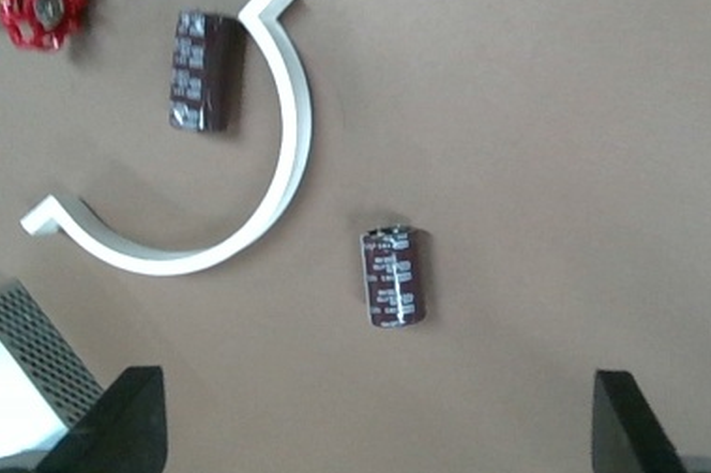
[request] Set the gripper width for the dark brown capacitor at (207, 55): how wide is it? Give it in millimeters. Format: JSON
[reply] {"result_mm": 34}
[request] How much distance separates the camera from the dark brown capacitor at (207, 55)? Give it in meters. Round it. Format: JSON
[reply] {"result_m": 0.37}
